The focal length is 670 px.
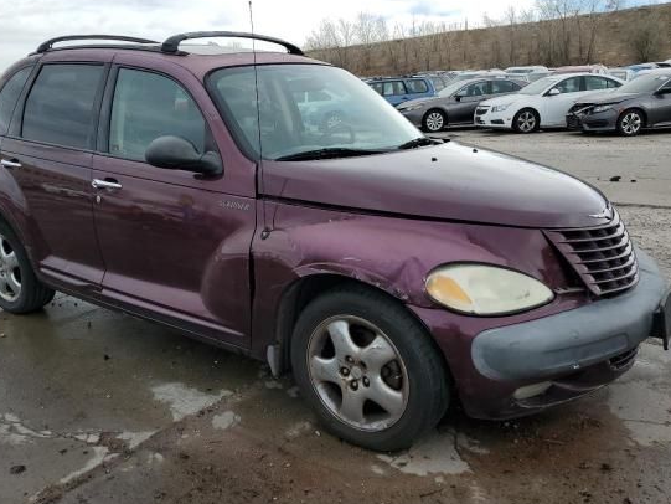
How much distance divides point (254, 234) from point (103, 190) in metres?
1.14

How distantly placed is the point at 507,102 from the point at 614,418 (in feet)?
52.3

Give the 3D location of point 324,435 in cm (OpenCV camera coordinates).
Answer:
(-5, 87, 317)

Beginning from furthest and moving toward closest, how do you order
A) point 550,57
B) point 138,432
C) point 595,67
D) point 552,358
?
point 550,57 > point 595,67 > point 138,432 > point 552,358

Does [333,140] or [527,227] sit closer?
[527,227]

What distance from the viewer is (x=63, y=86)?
13.8 feet

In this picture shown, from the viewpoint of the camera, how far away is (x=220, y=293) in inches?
131

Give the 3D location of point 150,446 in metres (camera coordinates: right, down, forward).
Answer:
(-0.87, 0.91, 3.11)

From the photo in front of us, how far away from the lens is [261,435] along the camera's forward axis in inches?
126

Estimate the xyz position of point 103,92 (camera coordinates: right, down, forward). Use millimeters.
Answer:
(-1356, -932, 3897)

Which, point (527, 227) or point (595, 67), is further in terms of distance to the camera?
point (595, 67)

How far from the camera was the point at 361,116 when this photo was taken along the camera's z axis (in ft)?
12.7

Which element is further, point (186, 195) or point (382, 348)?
point (186, 195)

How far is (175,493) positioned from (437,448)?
3.80 ft

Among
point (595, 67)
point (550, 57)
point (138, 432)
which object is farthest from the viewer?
point (550, 57)

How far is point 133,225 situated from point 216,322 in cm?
75

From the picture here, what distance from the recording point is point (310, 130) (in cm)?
357

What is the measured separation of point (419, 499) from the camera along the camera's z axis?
267 cm

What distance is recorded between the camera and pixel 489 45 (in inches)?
2628

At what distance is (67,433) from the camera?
10.7 feet

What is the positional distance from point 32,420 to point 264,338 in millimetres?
1308

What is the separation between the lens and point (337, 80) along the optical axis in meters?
4.14

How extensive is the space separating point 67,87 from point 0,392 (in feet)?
6.20
